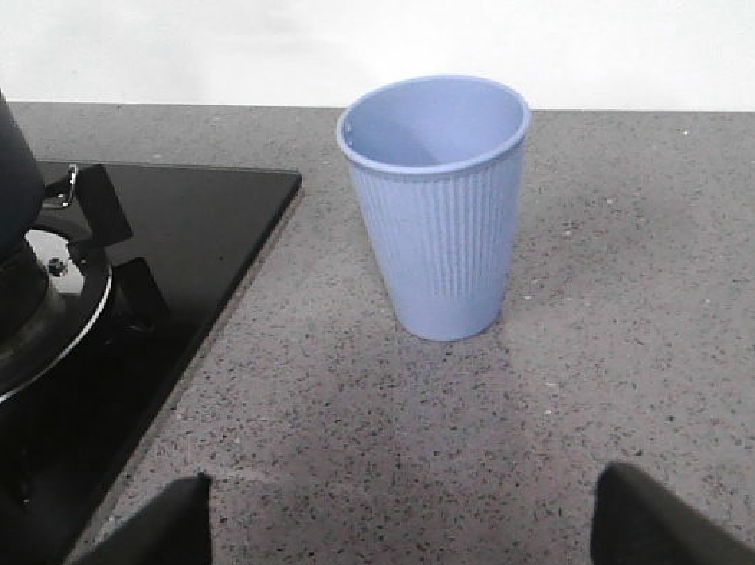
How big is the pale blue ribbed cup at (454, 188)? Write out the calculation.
True size ~ 12.1 cm
Edges: (418, 78), (496, 317)
Size in the image = sqrt((496 - 418)**2 + (317 - 78)**2) = 251 px
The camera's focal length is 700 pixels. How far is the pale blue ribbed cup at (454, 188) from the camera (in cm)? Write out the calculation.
Distance = focal length * true size / size in the image = 700 * 12.1 / 251 = 33.7 cm
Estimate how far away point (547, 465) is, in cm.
29.7
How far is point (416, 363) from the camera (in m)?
0.347
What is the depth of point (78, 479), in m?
0.309
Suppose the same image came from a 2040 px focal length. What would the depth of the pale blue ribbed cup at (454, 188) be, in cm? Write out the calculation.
Distance = focal length * true size / size in the image = 2040 * 12.1 / 251 = 98.3 cm
